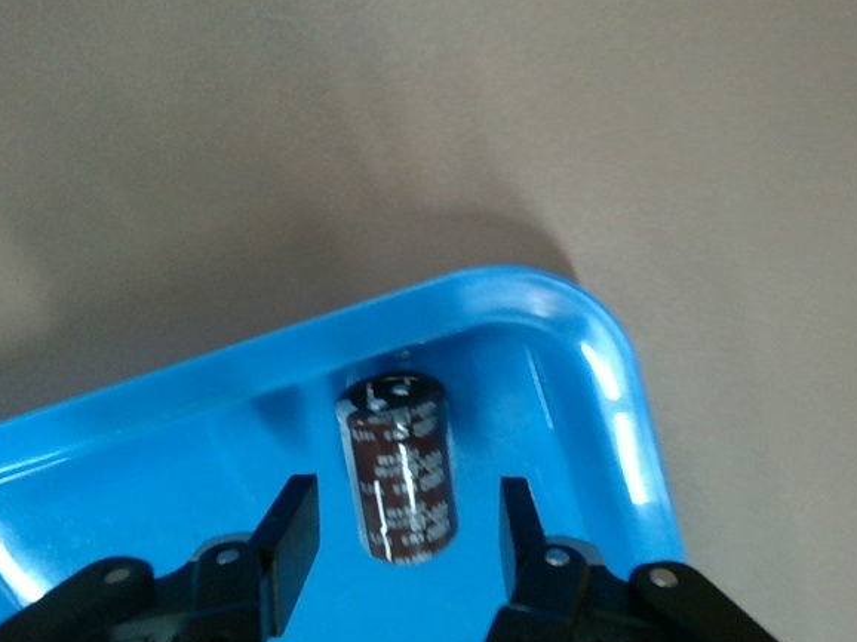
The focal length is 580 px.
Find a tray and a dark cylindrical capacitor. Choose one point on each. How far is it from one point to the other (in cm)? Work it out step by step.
Tray: at (163, 461), depth ~ 18.1 cm
Dark cylindrical capacitor: at (390, 414), depth ~ 15.0 cm
Offset across the image ~ 7.8 cm
Depth offset = 18.1 - 15.0 = 3.1 cm
Straight-line distance = sqrt(offset across the image**2 + depth offset**2) = sqrt(7.8**2 + 3.1**2) = 8.4 cm
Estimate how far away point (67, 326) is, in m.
0.170
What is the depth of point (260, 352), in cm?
13.8
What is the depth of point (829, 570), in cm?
20.1
